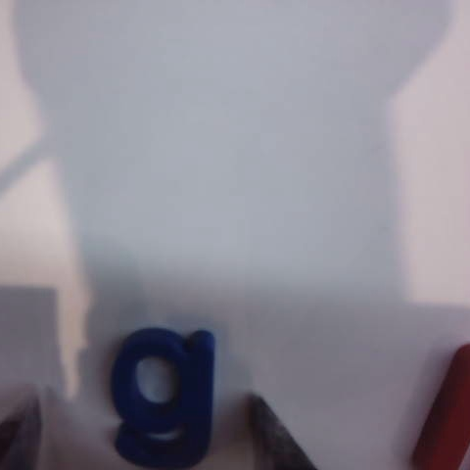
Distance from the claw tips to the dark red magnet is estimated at 6.8 cm.
